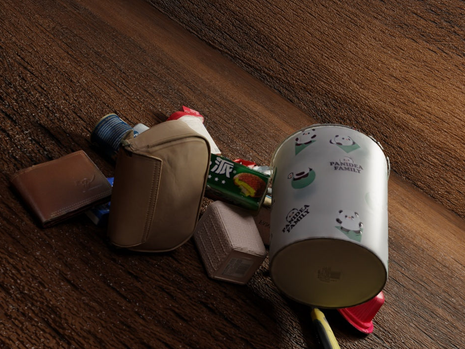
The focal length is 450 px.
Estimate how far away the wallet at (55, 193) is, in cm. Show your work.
Edges: (25, 203), (100, 170)
Actual size ≈ 12.3 cm
Apparent size = √((100 - 25)² + (203 - 170)²) = 82 px
Depth = focal length × actual size / apparent size = 450 × 12.3 / 82 = 67.5 cm
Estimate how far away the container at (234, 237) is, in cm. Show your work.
Edges: (229, 204), (230, 282)
Actual size ≈ 13.4 cm
Apparent size = √((230 - 229)² + (282 - 204)²) = 78 px
Depth = focal length × actual size / apparent size = 450 × 13.4 / 78 = 77.3 cm
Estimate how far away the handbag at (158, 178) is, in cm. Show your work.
Edges: (158, 123), (158, 252)
Actual size ≈ 19.5 cm
Apparent size = 252 - 123 = 129 px
Depth = focal length × actual size / apparent size = 450 × 19.5 / 129 = 68.0 cm
